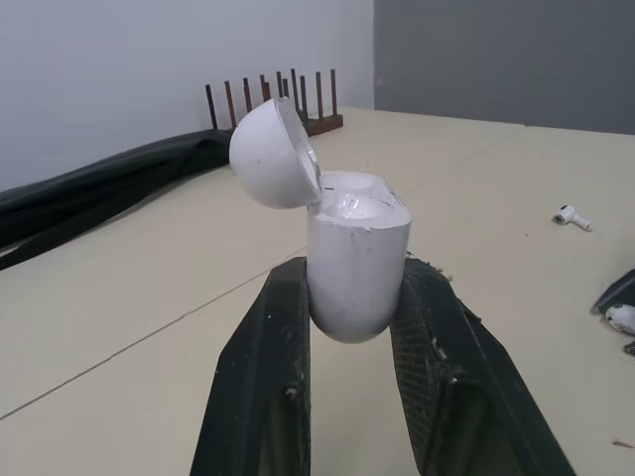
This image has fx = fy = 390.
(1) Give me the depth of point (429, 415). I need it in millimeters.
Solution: About 65 millimeters
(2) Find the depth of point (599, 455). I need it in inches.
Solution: About 6.1 inches
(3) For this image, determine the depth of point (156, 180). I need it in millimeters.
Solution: About 451 millimeters
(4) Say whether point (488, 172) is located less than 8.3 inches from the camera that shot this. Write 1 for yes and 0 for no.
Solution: 0
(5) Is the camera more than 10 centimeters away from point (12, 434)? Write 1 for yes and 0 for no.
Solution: 1
